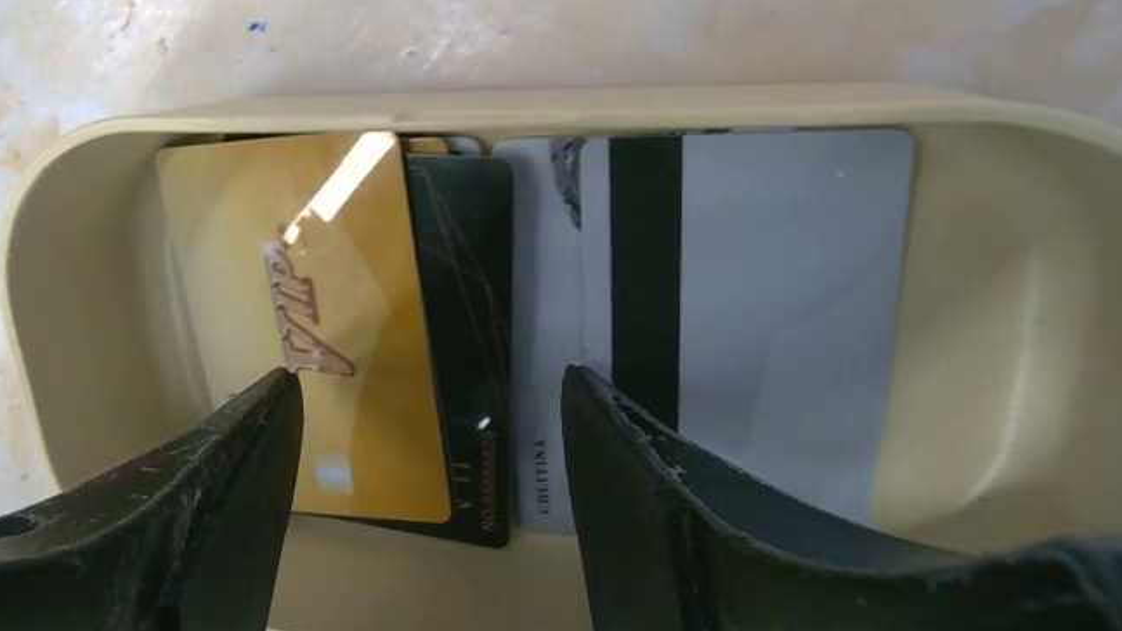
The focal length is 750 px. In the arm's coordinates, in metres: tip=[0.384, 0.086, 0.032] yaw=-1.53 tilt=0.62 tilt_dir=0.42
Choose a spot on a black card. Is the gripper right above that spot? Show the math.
Black card: pixel (470, 290)
Spot straight below the gripper: (431, 382)
Error right in the picture ≈ 0.008 m
Error up in the picture ≈ 0.021 m
Picture right, in the arm's axes = (cos(yaw), sin(yaw)) = (cos(-1.53), sin(-1.53)) = (0.041, -0.999)
Picture up, in the arm's axes = (-sin(yaw), cos(yaw)) = (0.999, 0.041)
Move = error right * picture right + error up * picture up = 0.008 * (0.041, -0.999) + 0.021 * (0.999, 0.041) = (0.021, -0.007) m
Goal = tip + move = (0.384, 0.086) + (0.021, -0.007) = (0.405, 0.079) m
Distance to move = sqrt(0.021^2 + (-0.007)^2) = 0.022 m
Lined up (within 0.02 m)? 0.022 >= 0.02, so no
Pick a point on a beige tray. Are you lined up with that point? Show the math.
Beige tray: pixel (45, 257)
Spot straight below the gripper: (431, 382)
Error right in the picture ≈ -0.066 m
Error up in the picture ≈ 0.028 m
Picture right, in the arm's axes = (cos(yaw), sin(yaw)) = (cos(-1.53), sin(-1.53)) = (0.041, -0.999)
Picture up, in the arm's axes = (-sin(yaw), cos(yaw)) = (0.999, 0.041)
Move = error right * picture right + error up * picture up = -0.066 * (0.041, -0.999) + 0.028 * (0.999, 0.041) = (0.025, 0.067) m
Goal = tip + move = (0.384, 0.086) + (0.025, 0.067) = (0.409, 0.153) m
Distance to move = sqrt(0.025^2 + 0.067^2) = 0.072 m
Lined up (within 0.02 m)? 0.072 >= 0.02, so no
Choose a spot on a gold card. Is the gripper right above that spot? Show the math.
Gold card: pixel (306, 307)
Spot straight below the gripper: (431, 382)
Error right in the picture ≈ -0.025 m
Error up in the picture ≈ 0.014 m
Picture right, in the arm's axes = (cos(yaw), sin(yaw)) = (cos(-1.53), sin(-1.53)) = (0.041, -0.999)
Picture up, in the arm's axes = (-sin(yaw), cos(yaw)) = (0.999, 0.041)
Move = error right * picture right + error up * picture up = -0.025 * (0.041, -0.999) + 0.014 * (0.999, 0.041) = (0.013, 0.026) m
Goal = tip + move = (0.384, 0.086) + (0.013, 0.026) = (0.397, 0.112) m
Distance to move = sqrt(0.013^2 + 0.026^2) = 0.029 m
Lined up (within 0.02 m)? 0.029 >= 0.02, so no
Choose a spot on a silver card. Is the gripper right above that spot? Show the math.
Silver card: pixel (791, 290)
Spot straight below the gripper: (431, 382)
Error right in the picture ≈ 0.066 m
Error up in the picture ≈ 0.021 m
Picture right, in the arm's axes = (cos(yaw), sin(yaw)) = (cos(-1.53), sin(-1.53)) = (0.041, -0.999)
Picture up, in the arm's axes = (-sin(yaw), cos(yaw)) = (0.999, 0.041)
Move = error right * picture right + error up * picture up = 0.066 * (0.041, -0.999) + 0.021 * (0.999, 0.041) = (0.024, -0.065) m
Goal = tip + move = (0.384, 0.086) + (0.024, -0.065) = (0.408, 0.021) m
Distance to move = sqrt(0.024^2 + (-0.065)^2) = 0.069 m
Lined up (within 0.02 m)? 0.069 >= 0.02, so no
